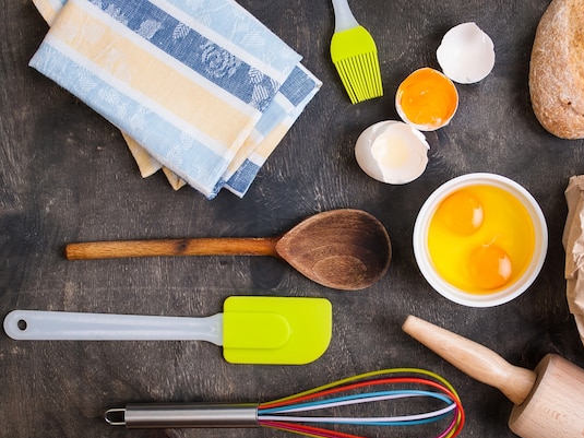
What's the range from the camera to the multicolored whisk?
75.7 centimeters.
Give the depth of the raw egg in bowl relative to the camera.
72.8 centimeters.
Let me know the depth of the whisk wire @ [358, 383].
74.7 centimeters.
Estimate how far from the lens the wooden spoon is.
74.2 centimeters.
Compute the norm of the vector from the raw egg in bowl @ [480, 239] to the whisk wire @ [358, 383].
13.7 centimeters.
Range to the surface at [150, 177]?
75.6 centimeters.
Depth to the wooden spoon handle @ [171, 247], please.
74.2 centimeters.
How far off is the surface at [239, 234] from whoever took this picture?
75.5 centimeters.
